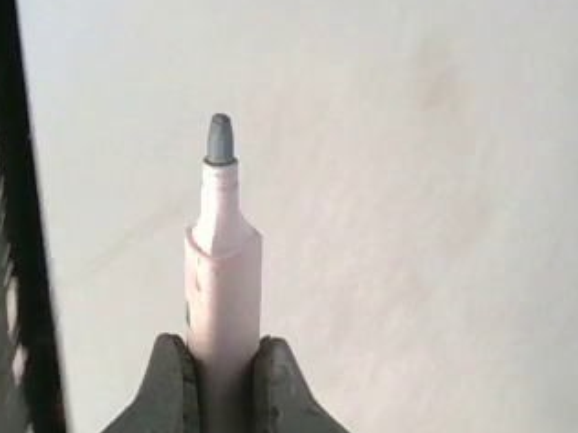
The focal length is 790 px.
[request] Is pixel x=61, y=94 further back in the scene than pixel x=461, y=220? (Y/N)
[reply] Y
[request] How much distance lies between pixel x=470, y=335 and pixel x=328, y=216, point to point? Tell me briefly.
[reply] The 3D distance between pixel x=470, y=335 and pixel x=328, y=216 comes to 5.8 cm.
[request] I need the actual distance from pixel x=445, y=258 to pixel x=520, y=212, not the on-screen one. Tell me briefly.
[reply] Pixel x=520, y=212 lies at a distance from pixel x=445, y=258 of about 2.5 cm.
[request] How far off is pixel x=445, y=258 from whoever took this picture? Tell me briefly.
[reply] In this image, the depth of pixel x=445, y=258 is roughly 23.8 cm.
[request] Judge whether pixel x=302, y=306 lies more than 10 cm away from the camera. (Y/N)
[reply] Y
